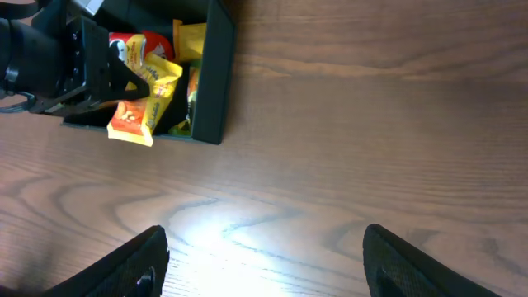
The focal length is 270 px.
If this photo were rotated 180 degrees, would the container at x=136, y=16 end up right of centre? Answer: yes
With a left-right mirroring error, which side of the gripper would the yellow Apollo cake packet at x=138, y=114 show up on in the camera image, right or left? Answer: right
Relative to the yellow Apollo cake packet at x=138, y=114, is a leftward gripper move in the camera view a move toward or away from it? Answer: toward
